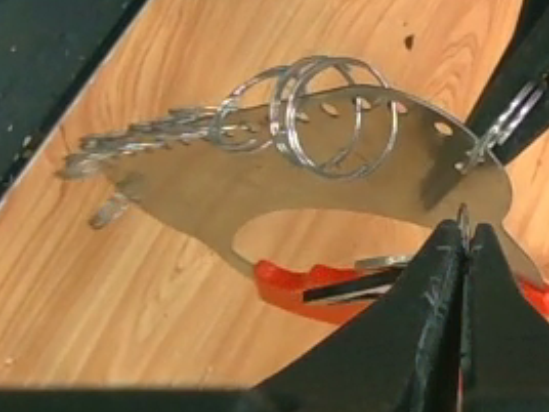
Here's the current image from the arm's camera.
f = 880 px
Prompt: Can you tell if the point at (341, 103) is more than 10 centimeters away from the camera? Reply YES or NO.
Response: YES.

